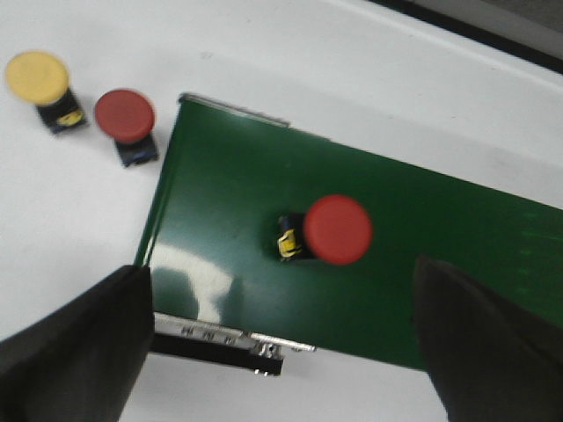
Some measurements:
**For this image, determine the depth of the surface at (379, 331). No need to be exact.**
302 mm

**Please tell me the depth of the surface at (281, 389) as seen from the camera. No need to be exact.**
347 mm

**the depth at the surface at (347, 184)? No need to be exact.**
317 mm

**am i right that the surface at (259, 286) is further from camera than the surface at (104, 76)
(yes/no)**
No

